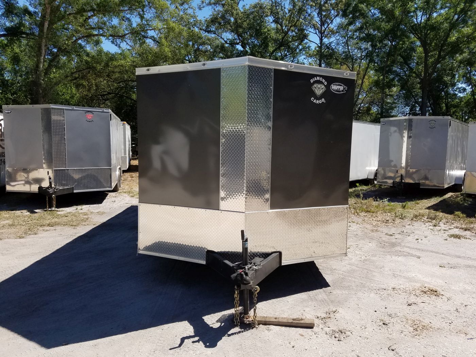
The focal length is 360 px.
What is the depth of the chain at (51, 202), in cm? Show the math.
Edge pixels: (52, 195), (53, 210)
Actual size: about 35.6 cm
Apparent size = sqrt((53 - 52)^2 + (210 - 195)^2) = 15 px
Depth = focal length * actual size / apparent size = 360 * 35.6 / 15 = 854.4 cm
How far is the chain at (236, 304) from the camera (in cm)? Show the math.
Edge pixels: (236, 287), (236, 325)
Actual size: about 34.4 cm
Apparent size = 325 - 287 = 38 px
Depth = focal length * actual size / apparent size = 360 * 34.4 / 38 = 325.9 cm
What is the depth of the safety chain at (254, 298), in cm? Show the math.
Edge pixels: (255, 285), (255, 327)
Actual size: about 37.0 cm
Apparent size = 327 - 285 = 42 px
Depth = focal length * actual size / apparent size = 360 * 37.0 / 42 = 317.1 cm
